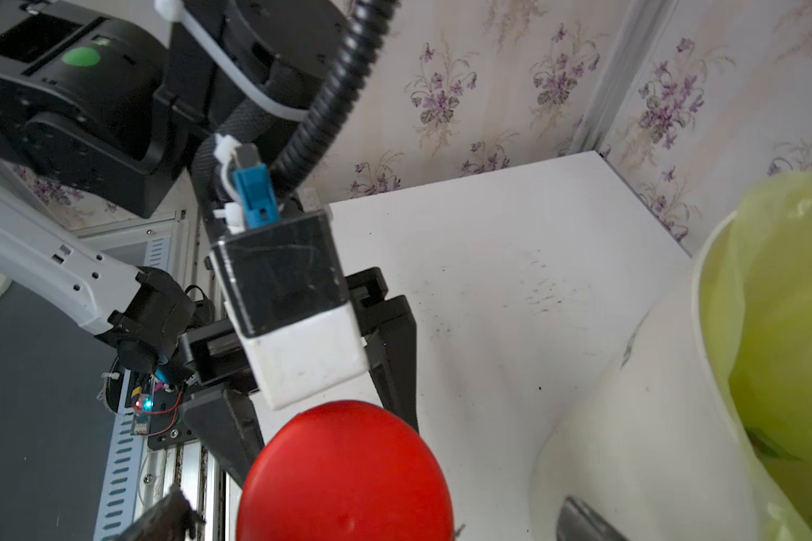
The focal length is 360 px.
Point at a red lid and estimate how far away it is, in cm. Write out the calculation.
Location: (344, 534)
Opposite edges: (237, 519), (452, 517)
Apparent size = sqrt((452 - 237)^2 + (519 - 517)^2) = 215 px
Real size ≈ 6.8 cm
Depth = focal length * real size / apparent size = 360 * 6.8 / 215 = 11.4 cm
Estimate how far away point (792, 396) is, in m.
0.277
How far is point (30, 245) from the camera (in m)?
0.306
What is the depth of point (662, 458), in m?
0.171
